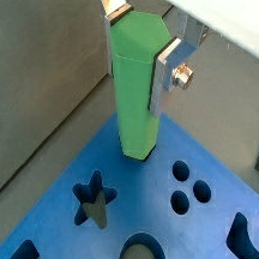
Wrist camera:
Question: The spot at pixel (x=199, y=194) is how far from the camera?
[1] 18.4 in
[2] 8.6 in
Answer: [2] 8.6 in

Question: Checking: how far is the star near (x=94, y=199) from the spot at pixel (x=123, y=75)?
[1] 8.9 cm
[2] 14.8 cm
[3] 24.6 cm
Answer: [2] 14.8 cm

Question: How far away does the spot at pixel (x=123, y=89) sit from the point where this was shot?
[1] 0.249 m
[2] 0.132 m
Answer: [2] 0.132 m

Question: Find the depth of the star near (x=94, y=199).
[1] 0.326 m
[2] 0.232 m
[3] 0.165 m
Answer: [2] 0.232 m

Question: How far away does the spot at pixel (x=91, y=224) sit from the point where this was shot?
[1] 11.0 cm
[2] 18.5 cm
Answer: [2] 18.5 cm

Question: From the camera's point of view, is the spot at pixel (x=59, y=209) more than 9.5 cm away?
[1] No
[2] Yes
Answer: [2] Yes

